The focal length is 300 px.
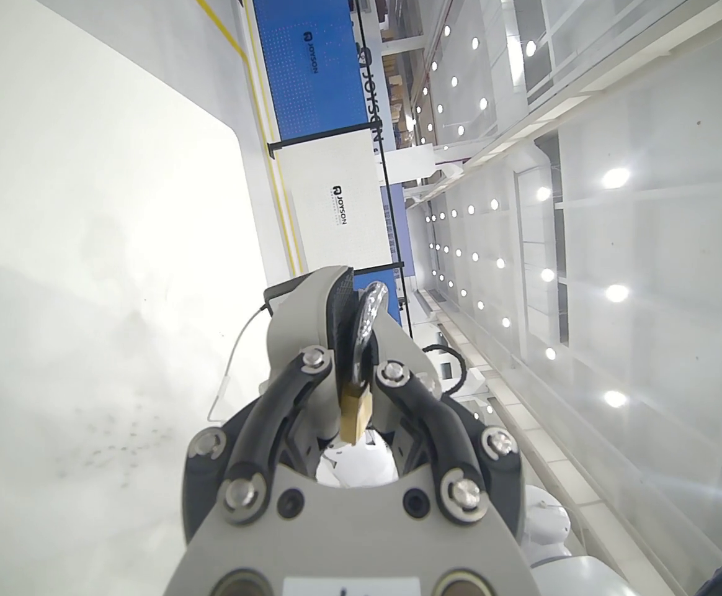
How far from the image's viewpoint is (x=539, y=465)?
18.264 ft

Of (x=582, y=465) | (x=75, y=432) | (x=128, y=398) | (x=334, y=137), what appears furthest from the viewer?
(x=582, y=465)

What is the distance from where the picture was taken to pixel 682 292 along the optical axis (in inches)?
124.02

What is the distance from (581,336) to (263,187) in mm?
5188

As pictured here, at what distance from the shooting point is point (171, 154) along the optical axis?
40.5cm

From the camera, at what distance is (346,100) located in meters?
2.91

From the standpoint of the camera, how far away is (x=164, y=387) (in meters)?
0.34

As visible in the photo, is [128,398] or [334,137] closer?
[128,398]

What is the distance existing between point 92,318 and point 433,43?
9159 mm

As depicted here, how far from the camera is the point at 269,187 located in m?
2.94

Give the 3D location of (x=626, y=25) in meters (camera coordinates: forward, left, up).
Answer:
(2.974, -3.043, 3.121)

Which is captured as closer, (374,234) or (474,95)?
(374,234)

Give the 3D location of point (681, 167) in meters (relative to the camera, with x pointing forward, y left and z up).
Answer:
(2.920, -3.471, 1.408)

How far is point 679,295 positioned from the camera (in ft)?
10.50

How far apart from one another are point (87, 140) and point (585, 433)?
6.76 m

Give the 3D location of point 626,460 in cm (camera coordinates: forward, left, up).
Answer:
(426.9, -408.7, -250.1)

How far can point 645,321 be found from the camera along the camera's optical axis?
3.66 meters

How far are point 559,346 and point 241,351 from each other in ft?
20.15

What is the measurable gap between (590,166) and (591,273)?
5.036ft

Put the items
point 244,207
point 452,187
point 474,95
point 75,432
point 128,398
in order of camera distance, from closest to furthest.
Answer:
point 75,432 → point 128,398 → point 244,207 → point 474,95 → point 452,187

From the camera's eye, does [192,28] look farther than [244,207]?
Yes

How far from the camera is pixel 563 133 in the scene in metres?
4.28

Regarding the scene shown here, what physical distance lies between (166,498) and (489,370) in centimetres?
799.9
